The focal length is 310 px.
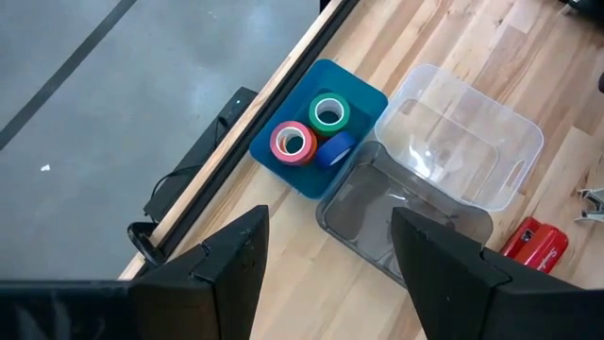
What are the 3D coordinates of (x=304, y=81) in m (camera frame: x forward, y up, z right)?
(0.455, 0.136, 0.000)

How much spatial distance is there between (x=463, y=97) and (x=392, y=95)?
4.62 inches

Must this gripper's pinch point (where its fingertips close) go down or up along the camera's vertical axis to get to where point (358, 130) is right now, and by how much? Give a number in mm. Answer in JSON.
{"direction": "up", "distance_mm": 85}

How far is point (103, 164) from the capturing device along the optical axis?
1.412m

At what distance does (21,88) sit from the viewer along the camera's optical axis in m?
1.518

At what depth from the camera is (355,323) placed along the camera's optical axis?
1.427 feet

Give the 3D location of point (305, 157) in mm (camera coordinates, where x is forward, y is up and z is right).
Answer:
(444, 23, 2)

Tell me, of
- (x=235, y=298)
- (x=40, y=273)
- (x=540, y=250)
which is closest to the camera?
(x=235, y=298)

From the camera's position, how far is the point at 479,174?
0.473 metres

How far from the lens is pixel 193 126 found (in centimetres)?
143.6

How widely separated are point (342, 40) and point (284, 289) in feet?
1.390

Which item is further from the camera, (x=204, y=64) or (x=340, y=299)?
(x=204, y=64)

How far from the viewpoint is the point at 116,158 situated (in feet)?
4.646

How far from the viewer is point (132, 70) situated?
1.513m

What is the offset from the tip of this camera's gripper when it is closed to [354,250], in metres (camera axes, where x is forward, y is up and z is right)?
(0.347, -0.097, 0.065)

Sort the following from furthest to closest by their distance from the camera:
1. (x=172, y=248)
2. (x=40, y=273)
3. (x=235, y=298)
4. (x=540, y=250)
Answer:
1. (x=40, y=273)
2. (x=172, y=248)
3. (x=540, y=250)
4. (x=235, y=298)

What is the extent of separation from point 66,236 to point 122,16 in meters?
1.134

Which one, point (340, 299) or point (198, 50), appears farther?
point (198, 50)

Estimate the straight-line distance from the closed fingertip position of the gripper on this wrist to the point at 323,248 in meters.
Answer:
0.363

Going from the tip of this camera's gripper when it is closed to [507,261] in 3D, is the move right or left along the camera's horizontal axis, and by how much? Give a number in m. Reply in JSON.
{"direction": "right", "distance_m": 0.035}

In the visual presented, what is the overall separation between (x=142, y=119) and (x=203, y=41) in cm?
49.2

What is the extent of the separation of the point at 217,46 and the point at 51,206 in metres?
1.074

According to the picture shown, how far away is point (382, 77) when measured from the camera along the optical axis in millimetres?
515

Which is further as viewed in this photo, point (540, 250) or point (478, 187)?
point (478, 187)

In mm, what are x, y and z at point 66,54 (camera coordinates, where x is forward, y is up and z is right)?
(1551, 608, -1220)

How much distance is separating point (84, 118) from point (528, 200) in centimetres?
175.8

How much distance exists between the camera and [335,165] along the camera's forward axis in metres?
0.467
